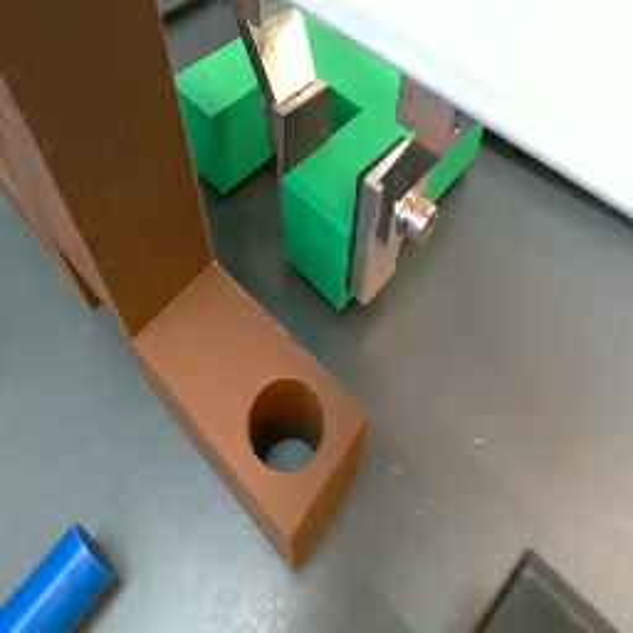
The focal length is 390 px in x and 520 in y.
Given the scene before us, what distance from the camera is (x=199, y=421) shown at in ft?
0.319

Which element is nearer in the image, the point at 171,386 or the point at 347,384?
the point at 171,386

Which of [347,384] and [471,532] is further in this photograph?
[347,384]

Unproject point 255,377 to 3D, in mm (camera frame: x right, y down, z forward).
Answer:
(-14, 12, 103)

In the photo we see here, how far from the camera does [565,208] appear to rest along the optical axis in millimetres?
179

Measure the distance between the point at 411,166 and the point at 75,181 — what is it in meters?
0.090

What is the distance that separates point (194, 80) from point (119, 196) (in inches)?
4.46

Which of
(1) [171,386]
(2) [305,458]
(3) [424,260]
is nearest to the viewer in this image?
(1) [171,386]

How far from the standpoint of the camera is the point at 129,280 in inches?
3.88

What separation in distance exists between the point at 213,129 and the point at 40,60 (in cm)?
11.0

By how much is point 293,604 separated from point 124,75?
0.105 meters

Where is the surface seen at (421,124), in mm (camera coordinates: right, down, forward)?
(32, -41, 109)

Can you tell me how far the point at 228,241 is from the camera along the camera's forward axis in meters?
0.168

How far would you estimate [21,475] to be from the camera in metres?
0.121

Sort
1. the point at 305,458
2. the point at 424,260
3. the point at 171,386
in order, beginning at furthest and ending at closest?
the point at 424,260, the point at 305,458, the point at 171,386

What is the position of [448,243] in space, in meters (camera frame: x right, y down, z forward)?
(0.061, -0.025, 0.168)

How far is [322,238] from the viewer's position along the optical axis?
14.6 centimetres

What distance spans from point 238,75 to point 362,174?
9.3cm

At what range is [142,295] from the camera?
0.104m

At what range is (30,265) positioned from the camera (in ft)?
0.526

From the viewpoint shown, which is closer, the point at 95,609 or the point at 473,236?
the point at 95,609

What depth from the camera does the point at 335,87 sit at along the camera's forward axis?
177 millimetres

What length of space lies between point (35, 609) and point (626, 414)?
0.592ft
